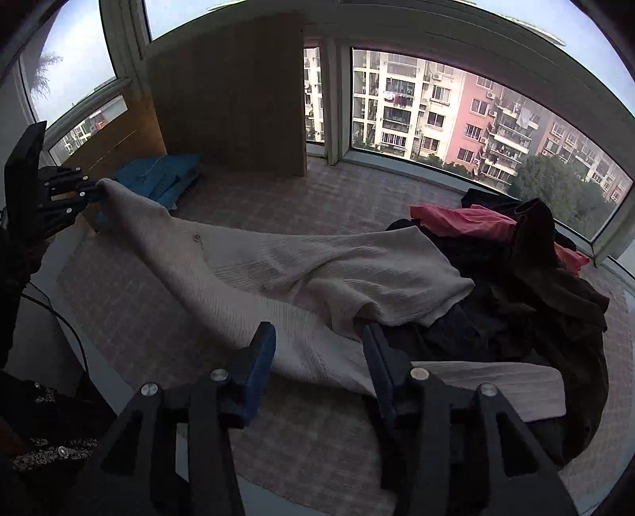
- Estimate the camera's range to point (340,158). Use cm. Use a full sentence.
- The z-distance from the camera to point (340,158) is 59.1 centimeters.
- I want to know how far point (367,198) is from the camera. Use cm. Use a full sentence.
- From the viewpoint of this photo, point (367,198) is 52.5 centimeters away.
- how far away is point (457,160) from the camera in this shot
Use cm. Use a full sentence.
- Seen from the camera, point (457,160) lies at a depth of 47.9 centimeters.
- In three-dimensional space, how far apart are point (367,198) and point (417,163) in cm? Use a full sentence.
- The distance separating point (367,198) and point (417,163) is roughly 17.6 centimeters.
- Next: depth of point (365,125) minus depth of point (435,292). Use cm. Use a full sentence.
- Along the optical axis, point (365,125) lies beyond point (435,292) by 18.5 centimeters.
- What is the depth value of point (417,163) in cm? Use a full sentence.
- The range from the camera to point (417,163) is 54.2 centimeters.
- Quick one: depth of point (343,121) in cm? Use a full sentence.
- The camera depth at point (343,121) is 49.8 centimeters.
